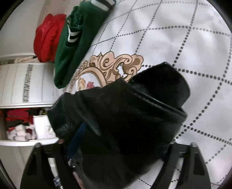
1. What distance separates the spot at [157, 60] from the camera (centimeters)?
Approximately 9.6 cm
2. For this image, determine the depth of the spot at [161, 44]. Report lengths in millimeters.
Approximately 89 mm
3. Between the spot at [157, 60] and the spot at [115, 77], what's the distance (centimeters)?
Approximately 7.7 cm
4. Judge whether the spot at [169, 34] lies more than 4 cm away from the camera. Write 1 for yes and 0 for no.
1
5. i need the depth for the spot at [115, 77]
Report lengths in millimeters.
Approximately 151 mm
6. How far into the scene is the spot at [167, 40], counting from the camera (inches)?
Approximately 3.2 in
